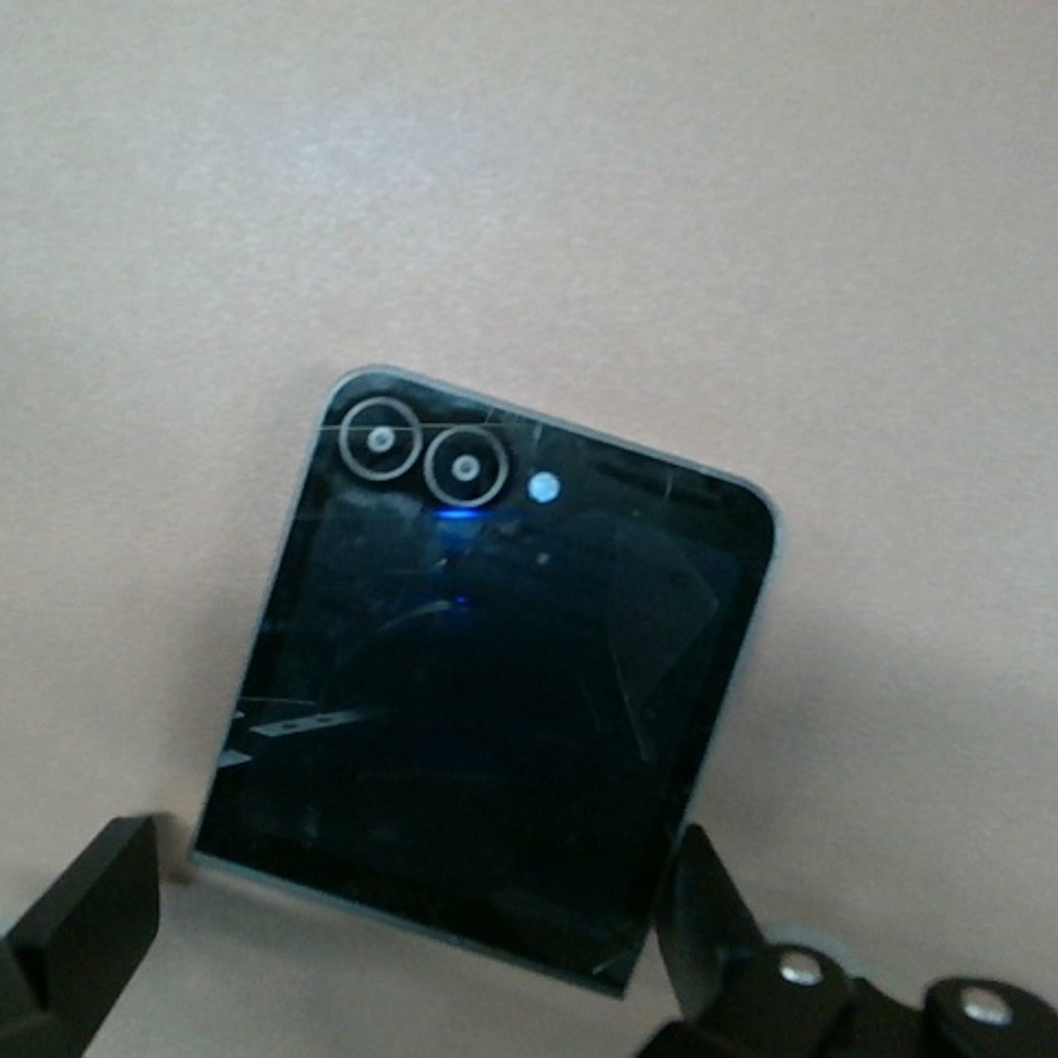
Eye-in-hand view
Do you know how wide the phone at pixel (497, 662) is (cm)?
About 7.4 cm.
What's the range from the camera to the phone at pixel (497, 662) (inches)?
About 5.4 in.
